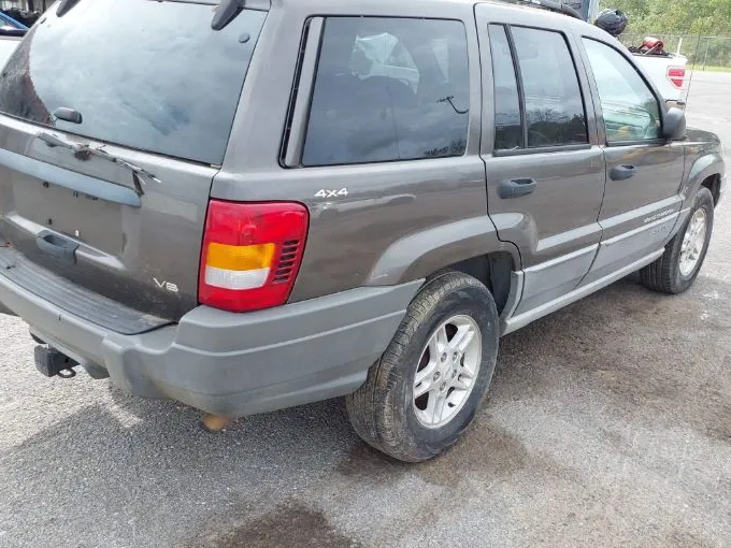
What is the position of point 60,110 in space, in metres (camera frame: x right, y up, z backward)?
(-1.15, 0.62, -2.72)

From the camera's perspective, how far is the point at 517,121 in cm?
312

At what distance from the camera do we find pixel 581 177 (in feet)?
11.4

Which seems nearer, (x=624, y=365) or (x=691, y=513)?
(x=691, y=513)

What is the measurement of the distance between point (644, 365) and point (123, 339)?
298cm

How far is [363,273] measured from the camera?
252cm

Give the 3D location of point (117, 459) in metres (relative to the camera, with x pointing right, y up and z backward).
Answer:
(-1.03, -0.77, -2.99)

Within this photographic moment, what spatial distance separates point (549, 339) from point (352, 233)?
2.36m

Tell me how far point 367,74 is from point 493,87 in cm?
71

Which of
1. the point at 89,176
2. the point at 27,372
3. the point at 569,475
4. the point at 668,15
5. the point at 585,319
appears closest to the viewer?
the point at 89,176

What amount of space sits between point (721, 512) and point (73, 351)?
260 cm

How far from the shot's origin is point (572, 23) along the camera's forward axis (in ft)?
11.9

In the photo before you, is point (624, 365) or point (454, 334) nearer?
point (454, 334)

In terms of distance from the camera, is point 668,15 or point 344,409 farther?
point 668,15

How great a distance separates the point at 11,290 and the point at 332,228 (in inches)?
53.3

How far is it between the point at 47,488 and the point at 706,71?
134 ft

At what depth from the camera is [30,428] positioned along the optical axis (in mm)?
3171

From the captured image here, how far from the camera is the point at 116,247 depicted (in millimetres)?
2514

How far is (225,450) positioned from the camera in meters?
3.09

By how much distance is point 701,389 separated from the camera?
3.85 meters

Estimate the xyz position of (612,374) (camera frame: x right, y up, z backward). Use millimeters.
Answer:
(1384, -564, -3973)

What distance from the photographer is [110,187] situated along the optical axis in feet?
8.10

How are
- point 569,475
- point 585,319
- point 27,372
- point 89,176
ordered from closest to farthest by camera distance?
point 89,176, point 569,475, point 27,372, point 585,319
